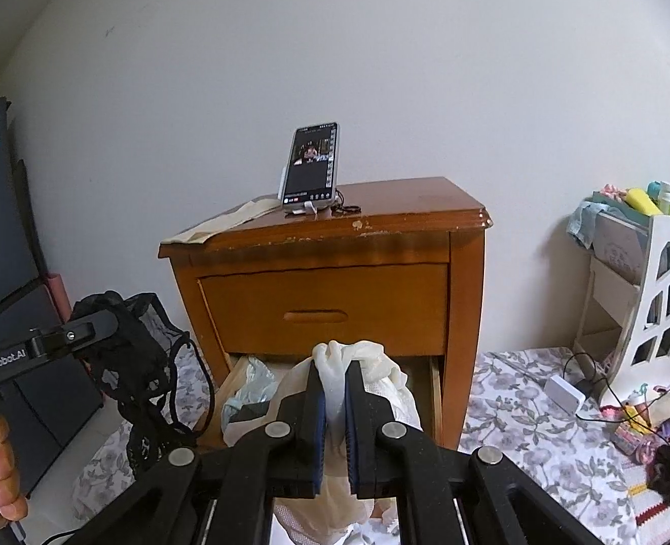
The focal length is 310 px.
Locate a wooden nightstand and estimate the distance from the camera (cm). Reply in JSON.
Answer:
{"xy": [325, 283], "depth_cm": 43.3}

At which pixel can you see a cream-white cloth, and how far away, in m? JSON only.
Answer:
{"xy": [366, 365], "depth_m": 0.115}

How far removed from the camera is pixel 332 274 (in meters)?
0.424

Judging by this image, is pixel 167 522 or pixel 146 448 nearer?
pixel 167 522

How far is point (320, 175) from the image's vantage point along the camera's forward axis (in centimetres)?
42.6

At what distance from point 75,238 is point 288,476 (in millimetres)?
1489

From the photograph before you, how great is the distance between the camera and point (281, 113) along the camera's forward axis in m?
0.691

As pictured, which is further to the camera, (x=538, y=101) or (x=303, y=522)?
(x=538, y=101)

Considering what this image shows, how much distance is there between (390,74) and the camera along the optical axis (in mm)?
604

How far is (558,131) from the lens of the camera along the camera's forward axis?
1.822 ft

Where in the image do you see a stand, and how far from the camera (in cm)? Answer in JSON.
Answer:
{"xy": [309, 207], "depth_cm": 41.1}

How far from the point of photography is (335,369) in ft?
0.376

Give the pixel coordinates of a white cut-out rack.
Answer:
(664,298)

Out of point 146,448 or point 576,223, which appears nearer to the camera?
point 146,448

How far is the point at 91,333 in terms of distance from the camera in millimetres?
155

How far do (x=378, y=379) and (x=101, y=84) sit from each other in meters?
1.262

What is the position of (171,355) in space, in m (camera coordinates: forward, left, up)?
(0.209, 0.126, -0.062)

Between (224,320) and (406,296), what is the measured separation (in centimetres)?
30.1

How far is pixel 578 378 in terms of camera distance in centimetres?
59.8

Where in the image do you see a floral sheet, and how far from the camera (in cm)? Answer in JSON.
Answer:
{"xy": [553, 414], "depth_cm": 53.2}

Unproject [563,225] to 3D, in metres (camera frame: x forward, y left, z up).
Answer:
(0.643, -0.591, 0.128)

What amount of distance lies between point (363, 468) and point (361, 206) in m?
0.364
